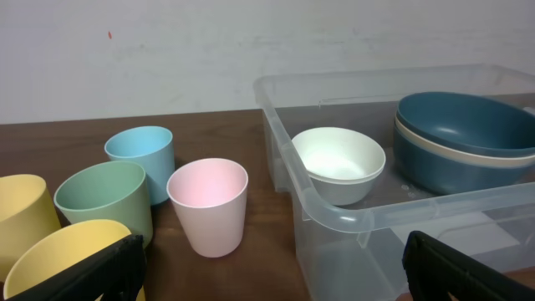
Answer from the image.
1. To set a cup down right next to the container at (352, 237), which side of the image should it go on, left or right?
Right.
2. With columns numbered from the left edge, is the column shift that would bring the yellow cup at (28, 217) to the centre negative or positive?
Positive.
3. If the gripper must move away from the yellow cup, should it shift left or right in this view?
Right.
